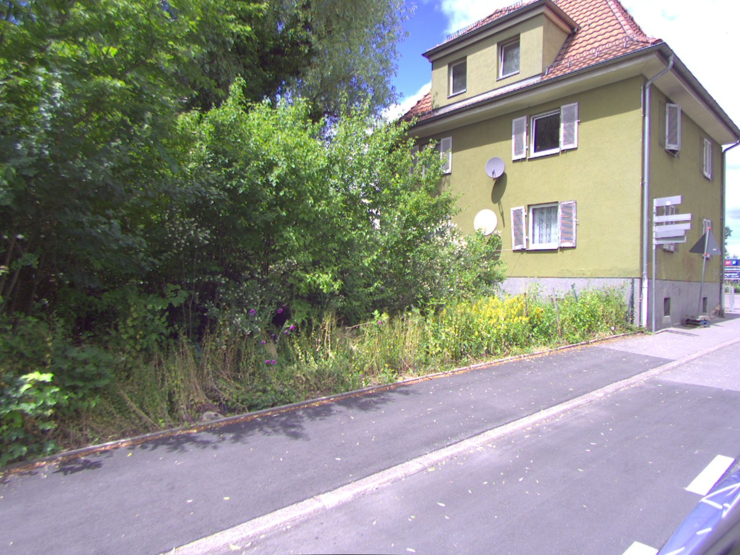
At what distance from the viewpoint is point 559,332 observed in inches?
393

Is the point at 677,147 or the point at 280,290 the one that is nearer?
the point at 280,290

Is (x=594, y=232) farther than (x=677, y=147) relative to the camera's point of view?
No

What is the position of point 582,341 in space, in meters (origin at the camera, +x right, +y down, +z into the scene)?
(4.40, 1.28, 9.83)

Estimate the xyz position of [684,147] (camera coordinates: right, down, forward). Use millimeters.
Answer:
(9618, -3856, 14576)

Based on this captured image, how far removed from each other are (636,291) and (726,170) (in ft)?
33.2

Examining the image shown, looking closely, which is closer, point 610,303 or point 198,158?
point 198,158

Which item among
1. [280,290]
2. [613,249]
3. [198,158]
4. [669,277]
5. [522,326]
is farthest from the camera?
[669,277]

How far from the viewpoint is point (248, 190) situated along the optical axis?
5.64 meters

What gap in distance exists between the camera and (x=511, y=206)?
1491 centimetres

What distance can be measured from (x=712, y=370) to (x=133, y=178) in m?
8.98

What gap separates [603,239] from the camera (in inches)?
508

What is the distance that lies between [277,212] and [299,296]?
4.18 ft

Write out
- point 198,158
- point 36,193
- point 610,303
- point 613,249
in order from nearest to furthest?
1. point 36,193
2. point 198,158
3. point 610,303
4. point 613,249

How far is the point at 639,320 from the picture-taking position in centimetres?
1227

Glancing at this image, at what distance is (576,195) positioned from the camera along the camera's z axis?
1345cm

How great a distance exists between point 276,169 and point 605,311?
9139 mm

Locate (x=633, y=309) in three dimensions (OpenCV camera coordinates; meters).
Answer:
(6.81, 0.79, 12.30)

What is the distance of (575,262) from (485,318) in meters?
6.55

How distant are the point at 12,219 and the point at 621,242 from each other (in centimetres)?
1316

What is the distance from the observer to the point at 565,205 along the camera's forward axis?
1360cm

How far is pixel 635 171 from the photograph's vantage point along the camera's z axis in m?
12.3

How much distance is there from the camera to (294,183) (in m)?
6.19
